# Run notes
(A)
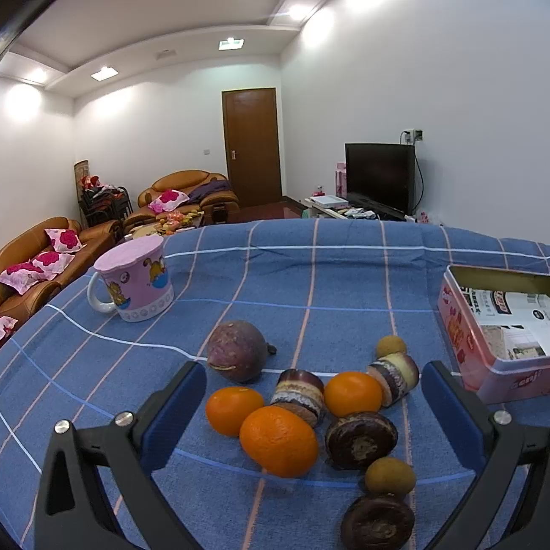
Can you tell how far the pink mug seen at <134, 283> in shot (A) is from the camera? 24.8 cm
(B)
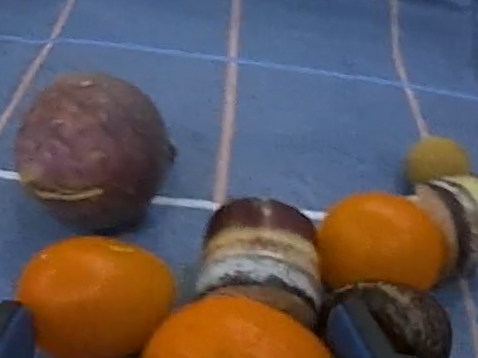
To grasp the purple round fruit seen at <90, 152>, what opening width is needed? 4.7 cm
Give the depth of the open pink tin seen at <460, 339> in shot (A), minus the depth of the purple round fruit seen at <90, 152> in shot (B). 6.2 cm
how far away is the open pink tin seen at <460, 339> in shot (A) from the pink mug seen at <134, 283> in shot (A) 34.3 cm
